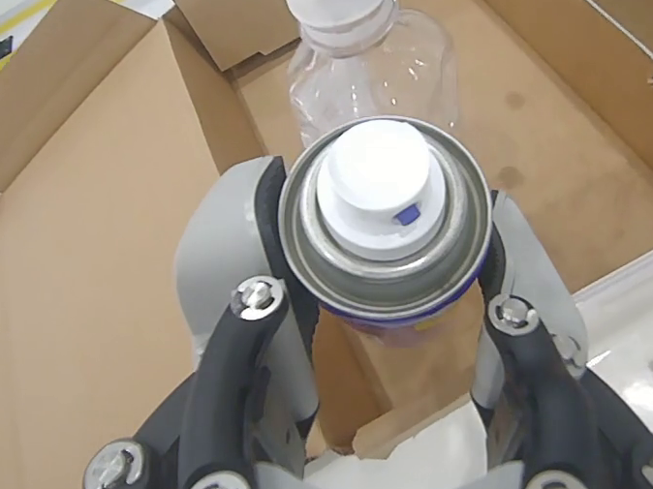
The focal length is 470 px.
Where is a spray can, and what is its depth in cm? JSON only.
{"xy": [386, 204], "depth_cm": 8.4}
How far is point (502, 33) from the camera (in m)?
0.332
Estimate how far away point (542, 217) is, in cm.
26.8
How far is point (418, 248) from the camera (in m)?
0.093
